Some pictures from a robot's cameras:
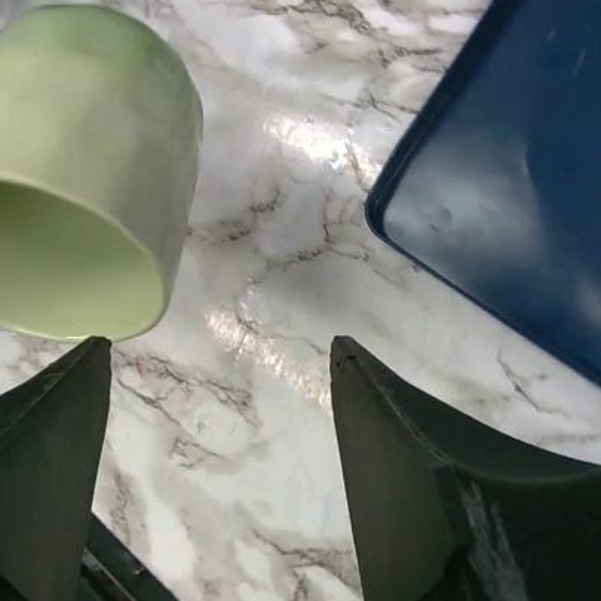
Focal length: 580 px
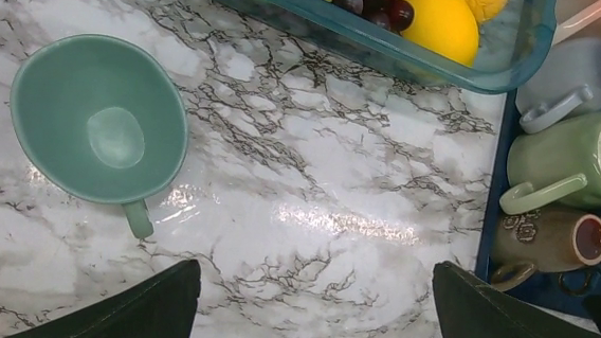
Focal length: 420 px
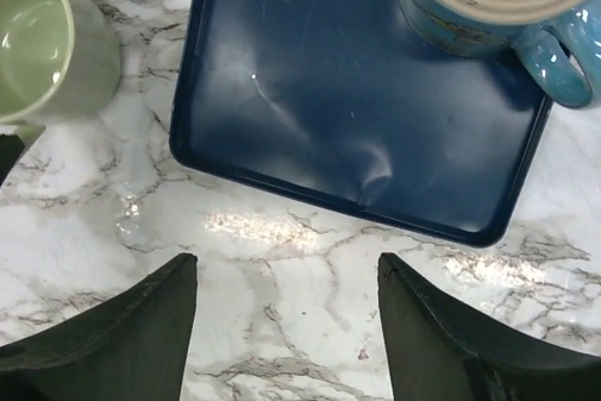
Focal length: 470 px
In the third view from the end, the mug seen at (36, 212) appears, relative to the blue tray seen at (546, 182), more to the left.
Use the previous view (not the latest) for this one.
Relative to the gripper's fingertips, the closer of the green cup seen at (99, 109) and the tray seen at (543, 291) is the green cup.
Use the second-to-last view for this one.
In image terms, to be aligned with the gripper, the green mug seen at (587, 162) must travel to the left.
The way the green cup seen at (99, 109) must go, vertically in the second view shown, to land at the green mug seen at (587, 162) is down.
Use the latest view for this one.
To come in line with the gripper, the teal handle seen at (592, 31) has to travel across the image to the left.
